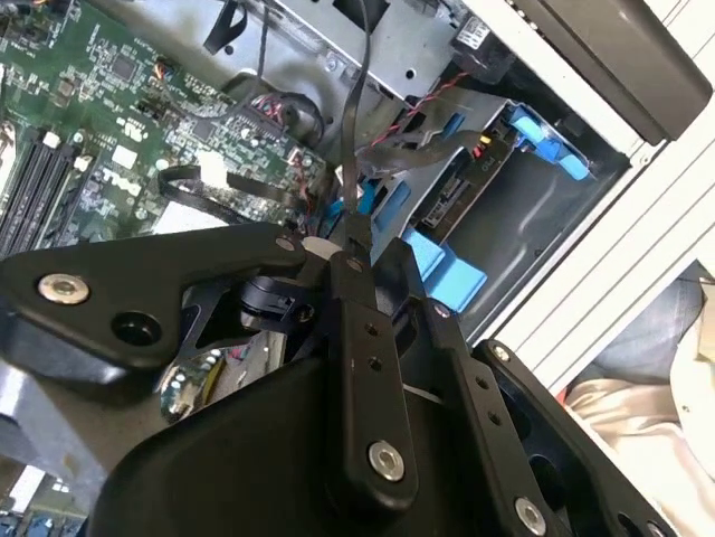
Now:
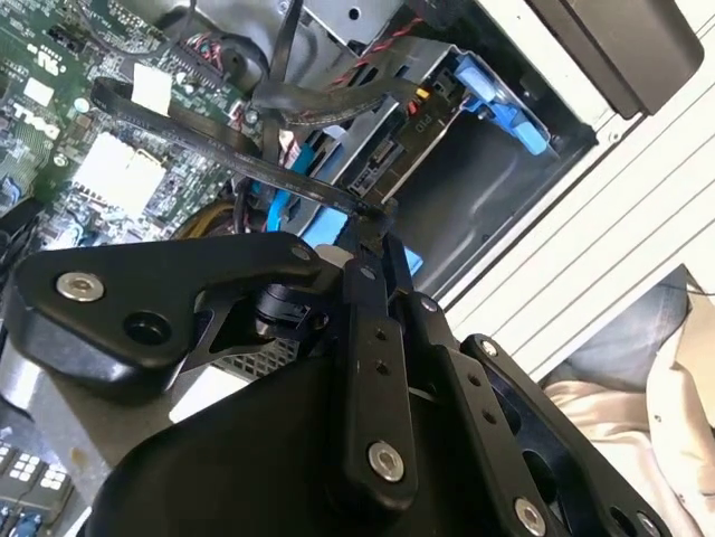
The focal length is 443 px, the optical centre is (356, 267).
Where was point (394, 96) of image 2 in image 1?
[464, 145]
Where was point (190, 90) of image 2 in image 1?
[254, 142]
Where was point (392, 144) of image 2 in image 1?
[459, 181]
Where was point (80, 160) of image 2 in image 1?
[158, 212]
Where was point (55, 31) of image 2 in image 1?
[142, 105]
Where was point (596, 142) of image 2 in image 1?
[630, 166]
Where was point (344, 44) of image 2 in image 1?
[402, 98]
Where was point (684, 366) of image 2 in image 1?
[707, 357]
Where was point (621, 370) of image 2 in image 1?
[645, 365]
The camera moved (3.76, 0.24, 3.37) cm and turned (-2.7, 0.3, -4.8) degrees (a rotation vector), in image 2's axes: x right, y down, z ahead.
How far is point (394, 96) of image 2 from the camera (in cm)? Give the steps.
Same point in image 1: (464, 145)
Lens distortion: small
Corrected for the turn = (464, 145) rotated by (2.7, -0.3, 4.8) degrees = (474, 132)
Parallax in x = 474 - 394 = 80 px
Pixels from centre = 474 - 356 = 118 px
Depth = (focal length * move right - pixels from centre * move ahead) / parallax = (443 * 3.76 - 118 * 3.37) / 80 = (1665.68 - 397.66) / 80 = 1268.02 / 80 = 15.9 cm
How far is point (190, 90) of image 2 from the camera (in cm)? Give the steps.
Same point in image 1: (254, 142)
Lens distortion: small
Corrected for the turn = (254, 142) rotated by (2.7, -0.3, 4.8) degrees = (262, 111)
Parallax in x = 262 - 190 = 72 px
Pixels from centre = 262 - 356 = -94 px
Depth = (focal length * move right - pixels from centre * move ahead) / parallax = (443 * 3.76 - (-94) * 3.37) / 72 = (1665.68 - (-316.78)) / 72 = 1982.46 / 72 = 27.5 cm
